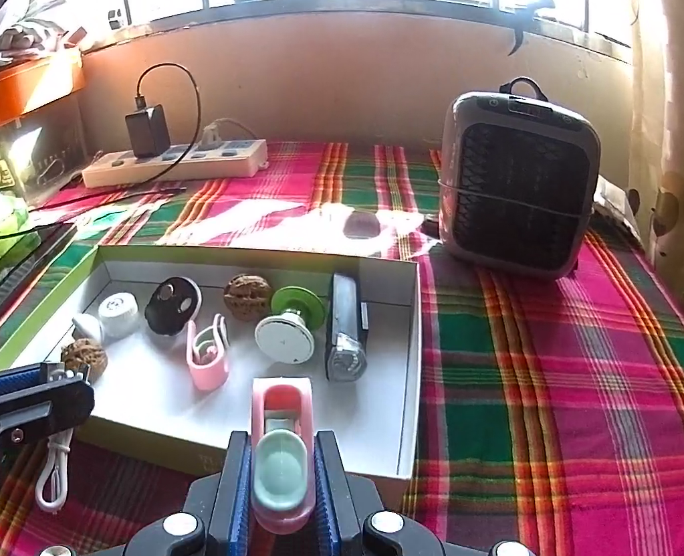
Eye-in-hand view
which is nearer, pixel 356,39 or pixel 423,221
Answer:
pixel 423,221
What distance is there between pixel 3,83 and pixel 601,383? Use inches.
Answer:
around 28.2 inches
For my depth test, please say which of pixel 519,346 and pixel 3,83 is the farther object.
Answer:
pixel 3,83
Pixel 267,48 nearer to the lens than pixel 85,336? Answer yes or no.
Answer:
no
What distance separates pixel 601,383 from the camera? Use inches.
Answer:
around 8.7 inches
How distant is pixel 267,48 from pixel 519,346? Use inches.
Answer:
around 20.2 inches
